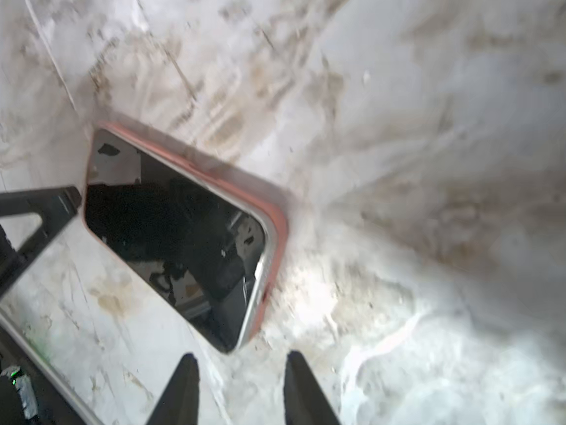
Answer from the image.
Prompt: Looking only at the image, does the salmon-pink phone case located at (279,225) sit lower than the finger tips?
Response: no

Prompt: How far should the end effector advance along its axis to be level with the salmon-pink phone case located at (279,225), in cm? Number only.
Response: 6.5

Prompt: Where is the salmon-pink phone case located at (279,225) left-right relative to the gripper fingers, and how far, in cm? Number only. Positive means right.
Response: 1.9

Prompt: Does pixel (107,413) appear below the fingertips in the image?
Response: yes

